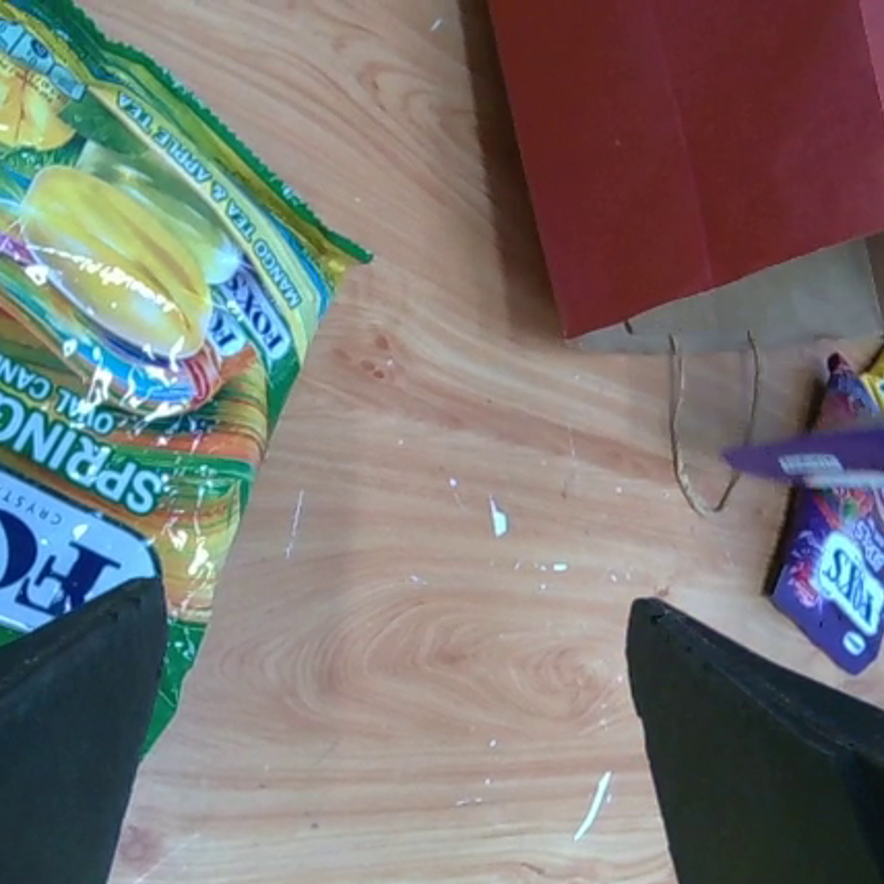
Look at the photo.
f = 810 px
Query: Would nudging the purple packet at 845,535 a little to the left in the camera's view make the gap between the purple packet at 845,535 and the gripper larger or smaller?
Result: Smaller.
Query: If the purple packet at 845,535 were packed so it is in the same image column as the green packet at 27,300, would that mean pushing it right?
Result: No.
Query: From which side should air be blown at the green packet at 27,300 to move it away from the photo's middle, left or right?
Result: Right.
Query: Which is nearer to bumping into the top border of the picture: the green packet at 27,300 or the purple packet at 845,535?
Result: The green packet.
